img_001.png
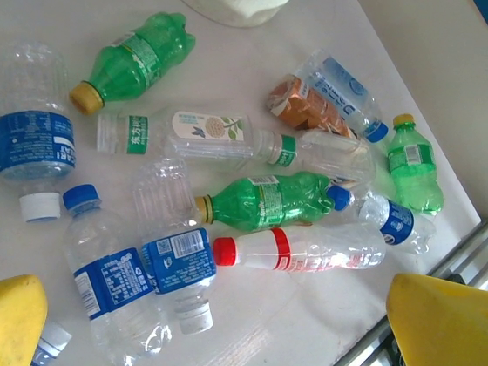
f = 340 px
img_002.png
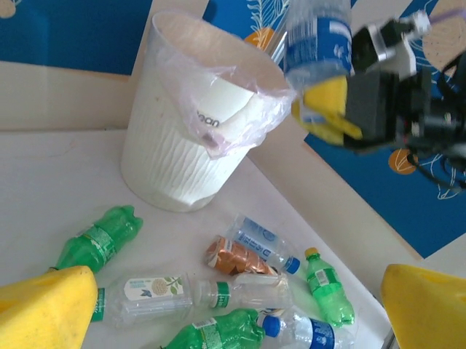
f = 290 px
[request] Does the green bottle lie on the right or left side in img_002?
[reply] left
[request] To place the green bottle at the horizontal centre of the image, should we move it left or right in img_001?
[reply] right
